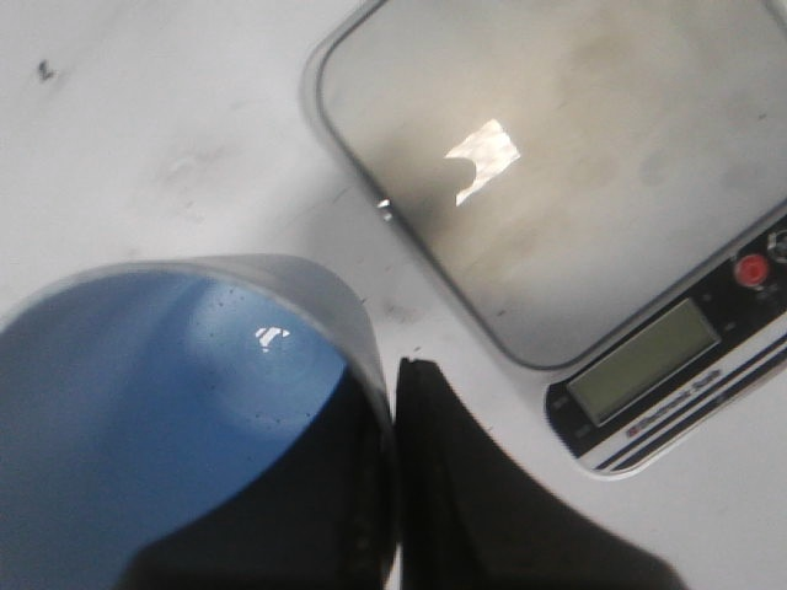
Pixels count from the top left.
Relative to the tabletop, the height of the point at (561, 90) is 0.041 meters.
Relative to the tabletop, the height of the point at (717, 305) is 0.018 meters.
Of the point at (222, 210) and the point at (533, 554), the point at (222, 210) is lower.
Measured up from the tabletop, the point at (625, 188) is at 0.039 meters.
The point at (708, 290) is 0.019 meters above the tabletop.
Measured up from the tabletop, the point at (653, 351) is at 0.019 meters.
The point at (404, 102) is 0.038 meters above the tabletop.
